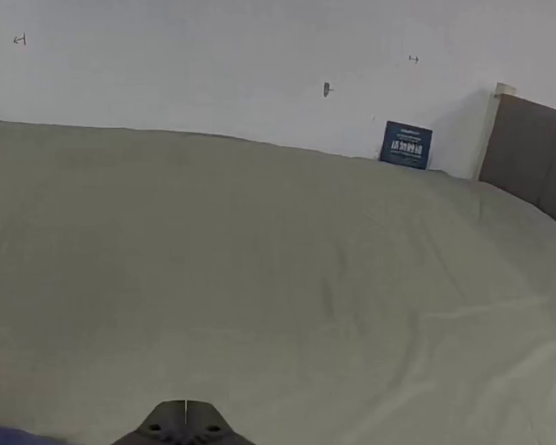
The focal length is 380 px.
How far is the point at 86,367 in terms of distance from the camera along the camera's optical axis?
0.27 metres

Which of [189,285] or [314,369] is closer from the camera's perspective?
[314,369]

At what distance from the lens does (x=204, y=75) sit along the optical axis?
108.6cm

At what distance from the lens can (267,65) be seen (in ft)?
3.61

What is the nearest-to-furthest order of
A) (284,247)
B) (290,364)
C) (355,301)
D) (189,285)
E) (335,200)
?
(290,364) < (189,285) < (355,301) < (284,247) < (335,200)

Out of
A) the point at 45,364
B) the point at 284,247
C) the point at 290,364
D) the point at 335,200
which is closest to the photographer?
the point at 45,364

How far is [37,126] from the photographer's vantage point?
37.51 inches

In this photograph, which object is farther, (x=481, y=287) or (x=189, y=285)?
(x=481, y=287)

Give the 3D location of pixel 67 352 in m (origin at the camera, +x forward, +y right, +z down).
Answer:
(0.280, -0.177, 0.113)

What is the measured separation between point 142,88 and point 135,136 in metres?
0.22

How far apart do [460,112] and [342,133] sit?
0.44 meters

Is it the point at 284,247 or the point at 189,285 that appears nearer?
the point at 189,285

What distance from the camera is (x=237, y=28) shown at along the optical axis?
1.04 metres

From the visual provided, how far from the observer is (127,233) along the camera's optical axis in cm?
47.9

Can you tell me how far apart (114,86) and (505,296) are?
1.13 m

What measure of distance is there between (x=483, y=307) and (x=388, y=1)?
0.97 meters

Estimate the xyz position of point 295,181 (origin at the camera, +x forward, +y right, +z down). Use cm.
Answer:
(80.5, 3.9, -8.4)

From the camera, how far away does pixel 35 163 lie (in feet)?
2.16

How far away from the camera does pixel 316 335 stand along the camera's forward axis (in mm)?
383

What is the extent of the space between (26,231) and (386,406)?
1.537 ft

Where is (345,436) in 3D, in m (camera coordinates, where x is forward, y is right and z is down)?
(0.279, 0.061, 0.170)

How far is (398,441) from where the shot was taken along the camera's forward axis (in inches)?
11.19

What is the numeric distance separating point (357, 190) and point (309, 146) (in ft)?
1.42
